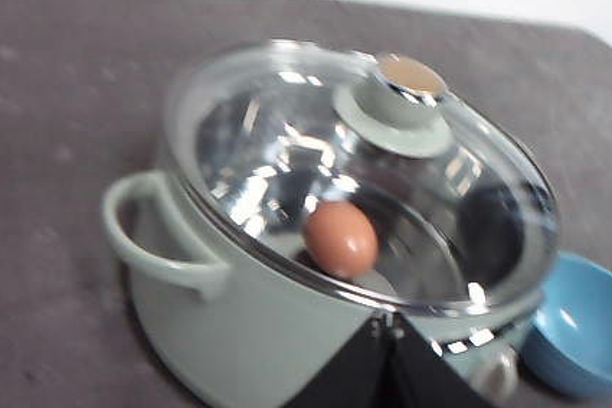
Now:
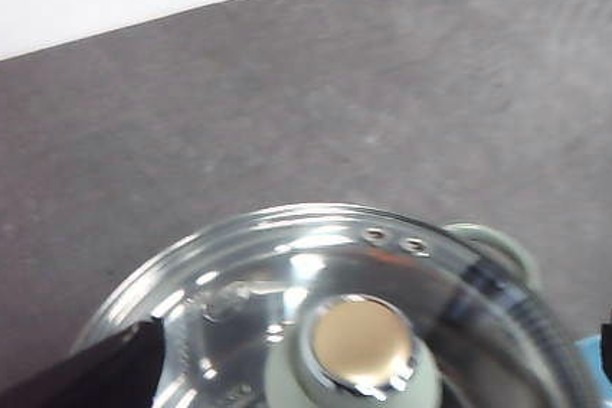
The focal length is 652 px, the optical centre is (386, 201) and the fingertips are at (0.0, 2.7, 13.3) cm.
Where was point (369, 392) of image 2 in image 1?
[407, 95]
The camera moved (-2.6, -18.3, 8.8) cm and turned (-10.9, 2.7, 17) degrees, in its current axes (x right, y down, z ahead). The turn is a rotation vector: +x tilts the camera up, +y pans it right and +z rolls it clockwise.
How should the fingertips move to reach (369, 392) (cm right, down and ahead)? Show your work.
Match in image 1: (407, 95)
Lens distortion: small
Corrected for the turn = (407, 95) rotated by (10.9, -2.7, -17) degrees = (324, -33)
Shift in y = -33 - 392 = -425 px
Pixels from centre = -33 - 201 = -234 px
Depth = (focal length · move down - pixels from centre · move ahead) / shift = (652 · (-18.3) - (-234) · 8.8) / (-425) = (-11931.6 - (-2059.2)) / (-425) = -9872.4 / (-425) = 23.2 cm
Right of the camera = (x - centre x) · depth / focal length = (369 - 386) · 23.2 / 652 = -0.6 cm
Down from the camera = (y - centre y) · depth / focal length = (392 - 201) · 23.2 / 652 = 6.8 cm
Offset = (right, down, depth) - fingertips = (-0.6, 6.8, 23.2) - (0.0, 2.7, 13.3) = (-0.6, 4.1, 9.9) cm
If I closed now, would that point be between the fingertips? no
